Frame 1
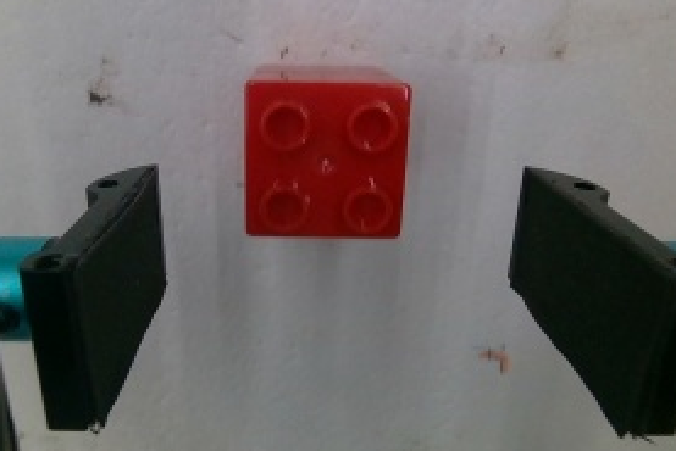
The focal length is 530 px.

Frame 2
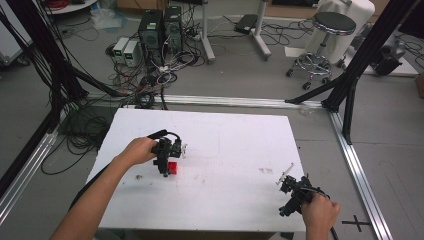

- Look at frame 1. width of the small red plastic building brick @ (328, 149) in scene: 3.3 centimeters
